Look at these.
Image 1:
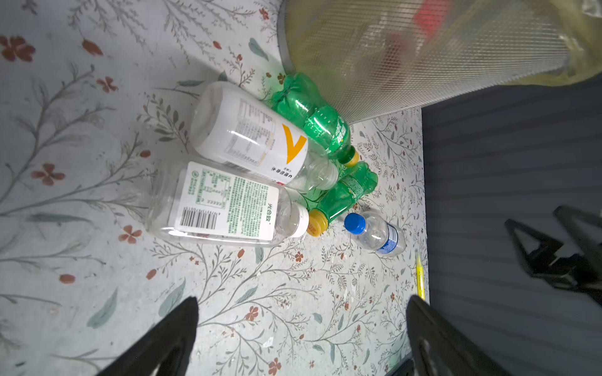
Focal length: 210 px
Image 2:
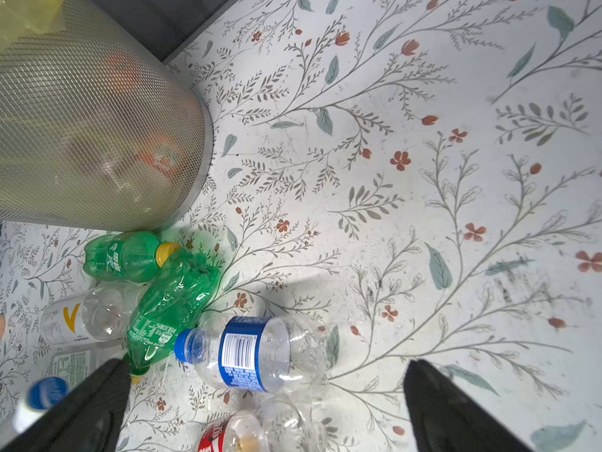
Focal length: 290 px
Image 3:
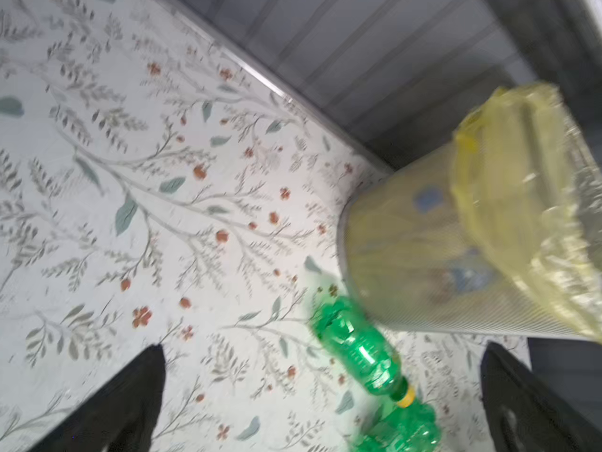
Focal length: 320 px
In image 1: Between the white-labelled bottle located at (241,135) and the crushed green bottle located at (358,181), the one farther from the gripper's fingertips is the crushed green bottle.
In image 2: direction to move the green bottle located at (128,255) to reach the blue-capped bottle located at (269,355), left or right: right
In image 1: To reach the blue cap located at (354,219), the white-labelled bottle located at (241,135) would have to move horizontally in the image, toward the right.
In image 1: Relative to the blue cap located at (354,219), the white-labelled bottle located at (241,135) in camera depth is closer.
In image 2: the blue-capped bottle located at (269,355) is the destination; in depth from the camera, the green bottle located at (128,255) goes closer
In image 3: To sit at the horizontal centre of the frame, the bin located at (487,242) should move left.
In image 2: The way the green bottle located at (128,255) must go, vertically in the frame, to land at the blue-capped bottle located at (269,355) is down.
